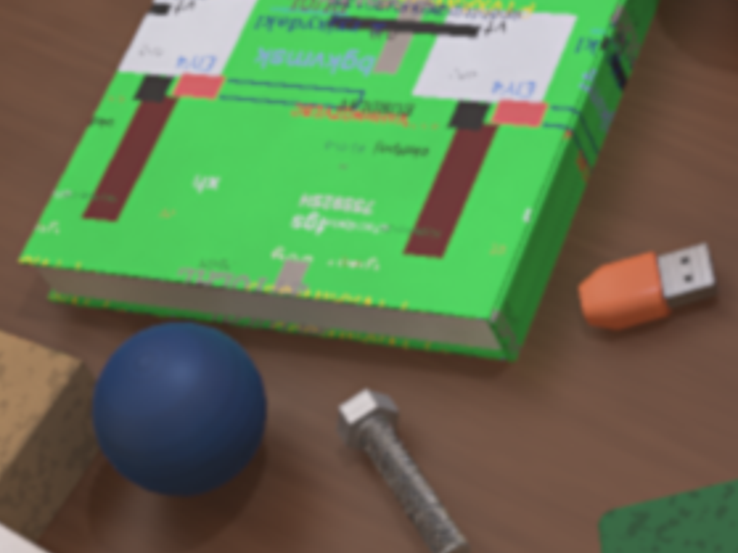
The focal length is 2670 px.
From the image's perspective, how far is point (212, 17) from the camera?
69.4cm

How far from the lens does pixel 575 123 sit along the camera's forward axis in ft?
2.069

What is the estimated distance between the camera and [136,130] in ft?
2.228

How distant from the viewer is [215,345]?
0.606 m

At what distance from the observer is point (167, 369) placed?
1.964 ft
